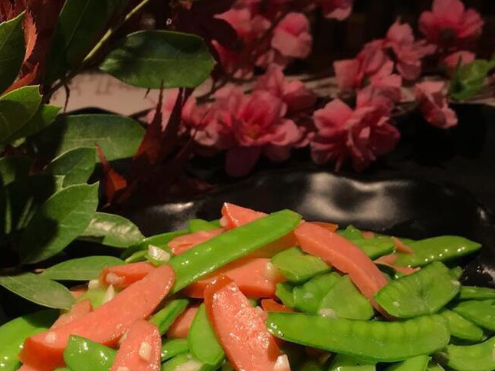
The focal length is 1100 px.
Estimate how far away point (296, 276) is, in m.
0.394
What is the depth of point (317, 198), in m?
0.502
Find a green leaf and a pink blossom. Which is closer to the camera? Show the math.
Green leaf: pixel (90, 136), depth ≈ 44.8 cm
Pink blossom: pixel (252, 129), depth ≈ 52.4 cm
Depths: 44.8 < 52.4
Answer: green leaf
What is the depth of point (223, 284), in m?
0.387
